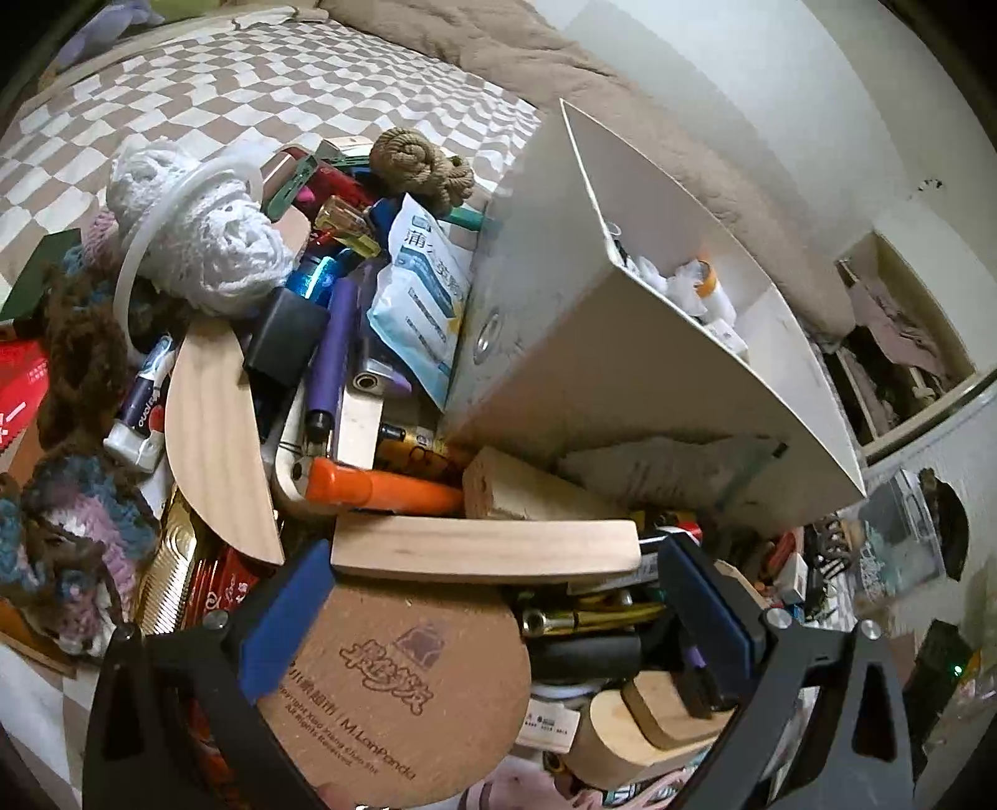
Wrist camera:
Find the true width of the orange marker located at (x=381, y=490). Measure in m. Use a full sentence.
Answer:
A gripper closing on the orange marker located at (x=381, y=490) needs an opening of about 0.01 metres.
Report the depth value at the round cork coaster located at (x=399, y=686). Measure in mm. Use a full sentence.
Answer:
From the viewpoint of this photo, the round cork coaster located at (x=399, y=686) is 95 millimetres away.
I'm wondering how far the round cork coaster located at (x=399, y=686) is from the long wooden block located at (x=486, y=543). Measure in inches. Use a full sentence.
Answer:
In the real scene, the long wooden block located at (x=486, y=543) and the round cork coaster located at (x=399, y=686) are separated by 2 inches, point to point.
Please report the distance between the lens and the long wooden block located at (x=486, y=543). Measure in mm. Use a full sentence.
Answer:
The camera is separated from the long wooden block located at (x=486, y=543) by 109 millimetres.
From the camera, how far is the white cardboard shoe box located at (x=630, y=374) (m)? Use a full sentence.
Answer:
The z-distance from the camera to the white cardboard shoe box located at (x=630, y=374) is 0.11 metres.
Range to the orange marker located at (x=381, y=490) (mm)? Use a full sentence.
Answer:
The orange marker located at (x=381, y=490) has a depth from the camera of 100 millimetres.
